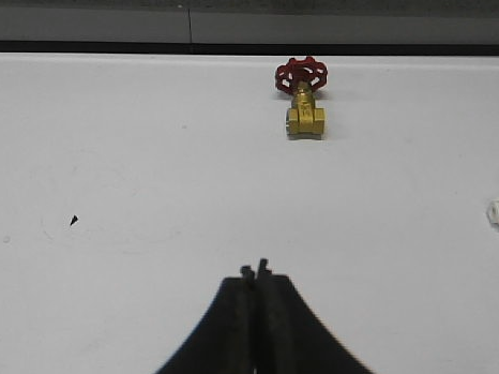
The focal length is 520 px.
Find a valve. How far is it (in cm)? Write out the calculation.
Position in the image: (298, 77)
Opposite edges: (301, 60), (301, 137)
Span in pixels = 137 − 60 = 77 px
Physical span ≈ 7.3 cm
Depth = focal length × physical span / span in pixels = 520 × 7.3 / 77 = 49.3 cm
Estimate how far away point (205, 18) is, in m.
0.546
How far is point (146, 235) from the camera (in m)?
0.416
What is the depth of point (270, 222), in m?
0.427
